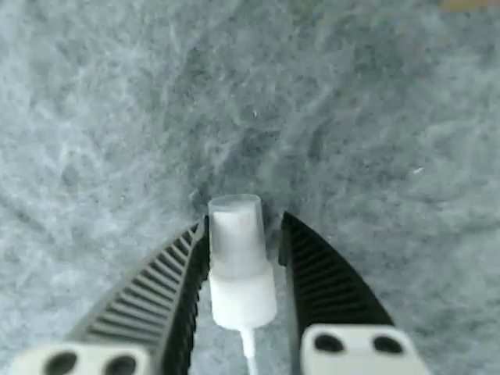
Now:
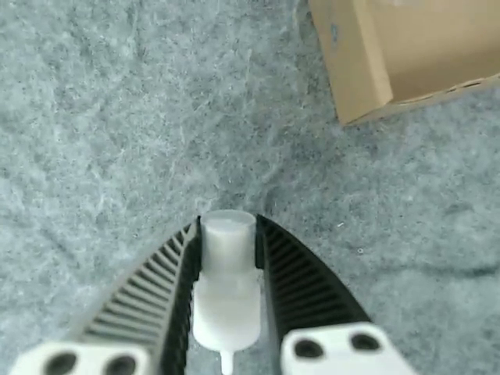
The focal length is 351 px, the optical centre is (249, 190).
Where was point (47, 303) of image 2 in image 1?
[21, 286]
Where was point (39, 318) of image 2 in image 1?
[17, 301]
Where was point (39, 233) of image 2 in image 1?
out of view
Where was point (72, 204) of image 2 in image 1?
[22, 157]
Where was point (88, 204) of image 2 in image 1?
[46, 156]
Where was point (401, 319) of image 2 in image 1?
[482, 284]
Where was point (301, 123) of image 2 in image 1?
[374, 9]
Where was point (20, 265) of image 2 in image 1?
out of view
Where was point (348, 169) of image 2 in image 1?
[440, 85]
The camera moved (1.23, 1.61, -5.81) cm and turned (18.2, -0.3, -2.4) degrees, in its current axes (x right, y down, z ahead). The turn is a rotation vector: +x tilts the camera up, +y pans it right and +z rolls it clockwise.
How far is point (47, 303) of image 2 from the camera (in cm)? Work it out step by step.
Match in image 1: (21, 286)
Lens distortion: small
Without the rotation = (21, 286) rotated by (-18.2, 0.3, 2.4) degrees = (-17, 410)
Disparity in y = 410 - 303 = 107 px
Pixels from centre = 410 - 190 = 220 px
Depth = (focal length * move down - pixels from centre * move ahead) / disparity = (351 * 1.61 - 220 * (-5.81)) / 107 = (565.11 - (-1278.2)) / 107 = 1843.31 / 107 = 17.2 cm
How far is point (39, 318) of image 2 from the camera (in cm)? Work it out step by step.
Match in image 1: (17, 301)
Lens distortion: small
Without the rotation = (17, 301) rotated by (-18.2, 0.3, 2.4) degrees = (-27, 429)
Disparity in y = 429 - 318 = 111 px
Pixels from centre = 429 - 190 = 239 px
Depth = (focal length * move down - pixels from centre * move ahead) / disparity = (351 * 1.61 - 239 * (-5.81)) / 111 = (565.11 - (-1388.59)) / 111 = 1953.7 / 111 = 17.6 cm
